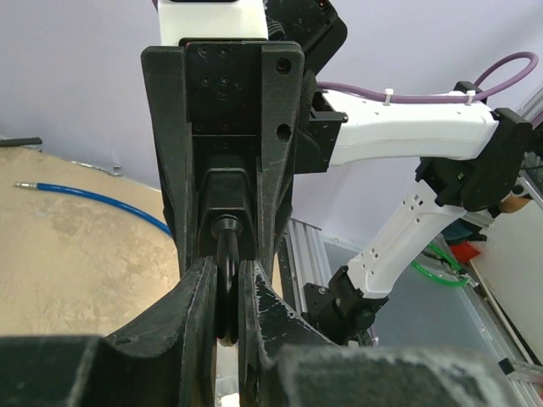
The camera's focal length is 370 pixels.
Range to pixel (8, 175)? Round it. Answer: roughly 60 centimeters
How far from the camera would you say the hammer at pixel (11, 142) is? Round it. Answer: roughly 64 centimeters
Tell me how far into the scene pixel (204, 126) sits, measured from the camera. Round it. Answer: roughly 20 centimeters
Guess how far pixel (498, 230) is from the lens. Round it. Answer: roughly 273 centimeters
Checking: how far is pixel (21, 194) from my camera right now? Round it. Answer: roughly 58 centimeters
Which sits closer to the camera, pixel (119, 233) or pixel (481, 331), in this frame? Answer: pixel (119, 233)
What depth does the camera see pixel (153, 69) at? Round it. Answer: roughly 18 centimeters
